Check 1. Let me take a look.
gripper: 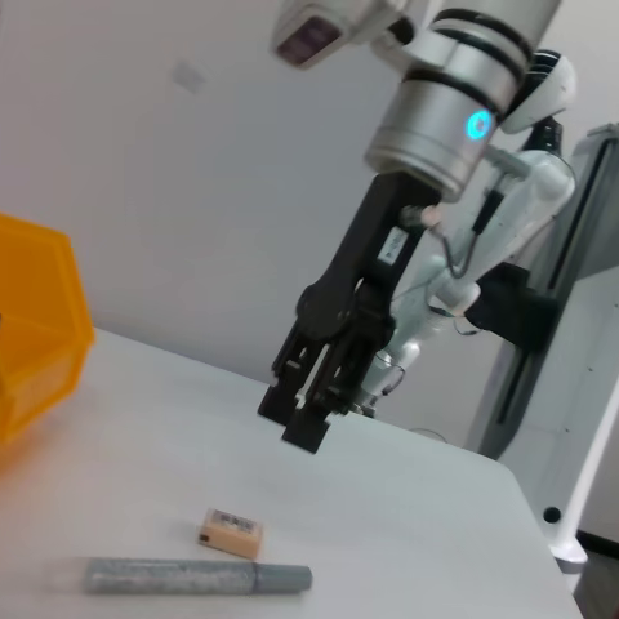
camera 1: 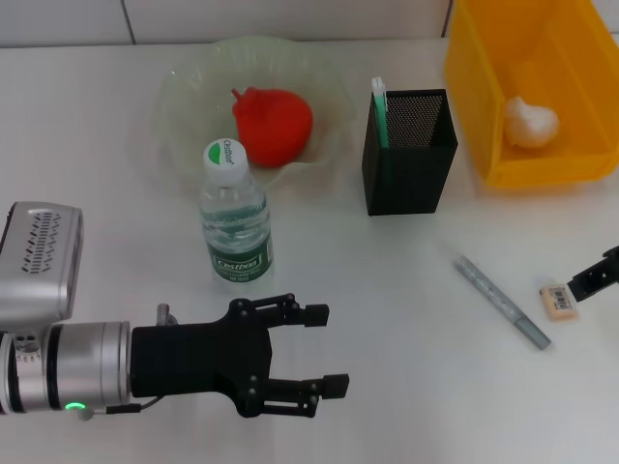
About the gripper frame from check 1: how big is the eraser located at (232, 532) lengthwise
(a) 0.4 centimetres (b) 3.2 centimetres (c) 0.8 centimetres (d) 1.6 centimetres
b
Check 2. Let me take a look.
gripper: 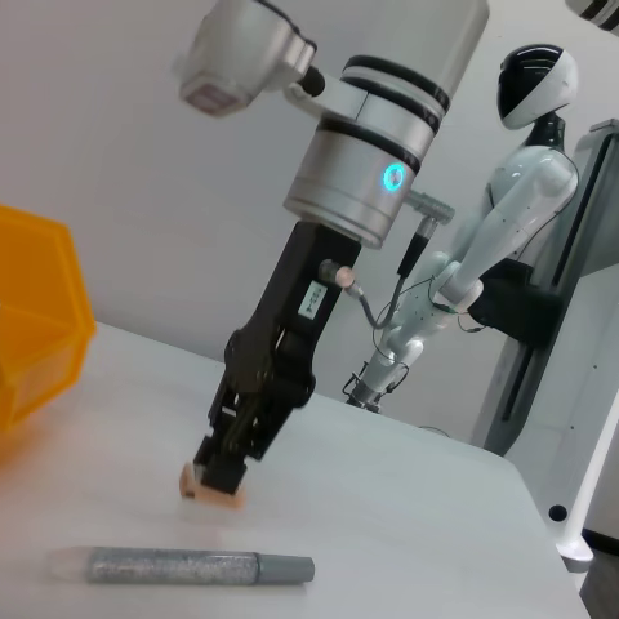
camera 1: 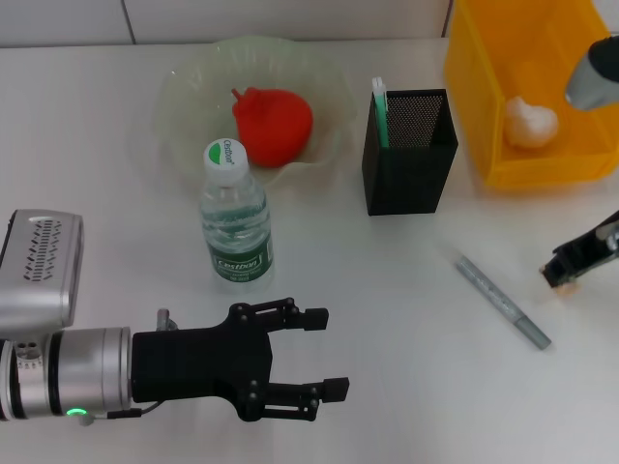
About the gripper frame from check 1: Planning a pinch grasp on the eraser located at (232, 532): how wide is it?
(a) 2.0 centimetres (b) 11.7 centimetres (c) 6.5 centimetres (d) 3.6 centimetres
a
